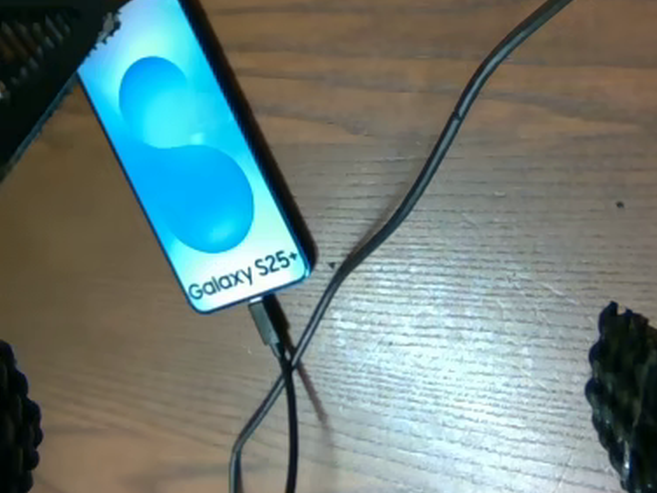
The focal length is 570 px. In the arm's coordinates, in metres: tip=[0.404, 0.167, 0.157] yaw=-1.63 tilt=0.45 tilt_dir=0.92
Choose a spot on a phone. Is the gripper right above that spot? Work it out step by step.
Phone: at (166, 98)
Where the gripper would land: (435, 197)
Gap right in the image: about -0.127 m
Gap up in the image: about 0.040 m
Image right, in the arm's axes = (cos(yaw), sin(yaw)) = (cos(-1.63), sin(-1.63)) = (-0.059, -0.998)
Image up, in the arm's axes = (-sin(yaw), cos(yaw)) = (0.998, -0.059)
Move = gap right * image right + gap up * image up = -0.127 * (-0.059, -0.998) + 0.040 * (0.998, -0.059) = (0.047, 0.124) m
Goal = tip + move = (0.404, 0.167) + (0.047, 0.124) = (0.451, 0.291) m
Distance to move = sqrt(0.047^2 + 0.124^2) = 0.133 m
Lined up (within 0.02 m)? 0.133 >= 0.02, so no
